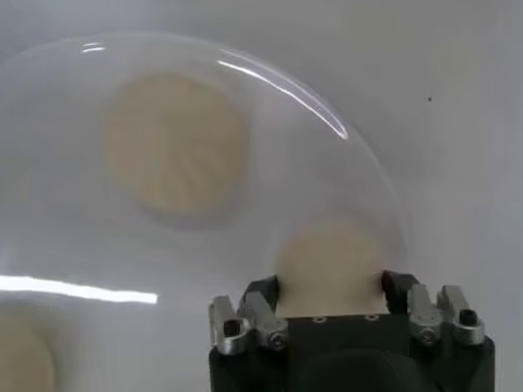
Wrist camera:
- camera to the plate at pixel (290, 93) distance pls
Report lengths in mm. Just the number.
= 245
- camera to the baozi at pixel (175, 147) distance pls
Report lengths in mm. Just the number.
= 244
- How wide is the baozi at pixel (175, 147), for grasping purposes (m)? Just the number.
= 0.10
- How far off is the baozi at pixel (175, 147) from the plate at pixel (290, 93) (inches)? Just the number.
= 3
